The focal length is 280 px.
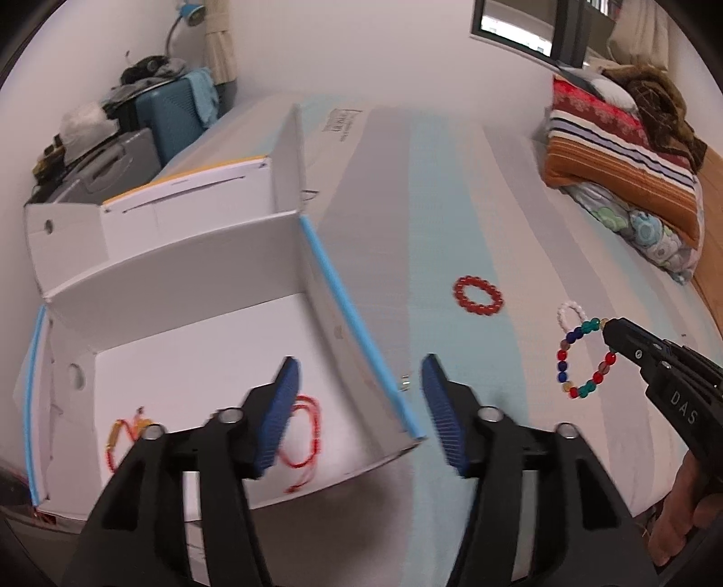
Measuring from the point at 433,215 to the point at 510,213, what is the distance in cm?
21.9

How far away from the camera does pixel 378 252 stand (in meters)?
0.417

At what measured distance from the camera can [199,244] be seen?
0.235m

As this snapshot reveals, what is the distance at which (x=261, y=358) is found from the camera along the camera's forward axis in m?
0.287

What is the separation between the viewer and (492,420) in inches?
2.78

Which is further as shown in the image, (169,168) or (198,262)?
(169,168)

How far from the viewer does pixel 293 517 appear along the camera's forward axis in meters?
0.189

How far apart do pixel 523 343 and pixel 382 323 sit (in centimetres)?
19.6

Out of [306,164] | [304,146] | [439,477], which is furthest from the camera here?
[304,146]

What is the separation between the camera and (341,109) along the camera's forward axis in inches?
33.56

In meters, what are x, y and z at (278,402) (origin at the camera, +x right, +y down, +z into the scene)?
(-0.028, 0.036, 0.088)

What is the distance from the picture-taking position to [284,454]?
225 mm

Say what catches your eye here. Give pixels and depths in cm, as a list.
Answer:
- white box (181, 361): 26.9 cm

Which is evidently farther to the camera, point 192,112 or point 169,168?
point 192,112

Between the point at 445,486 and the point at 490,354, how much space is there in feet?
0.555

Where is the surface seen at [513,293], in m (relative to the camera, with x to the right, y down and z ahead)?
(0.238, -0.006, 0.384)

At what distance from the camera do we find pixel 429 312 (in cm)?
34.9

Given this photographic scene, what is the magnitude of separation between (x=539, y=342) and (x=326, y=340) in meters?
0.290
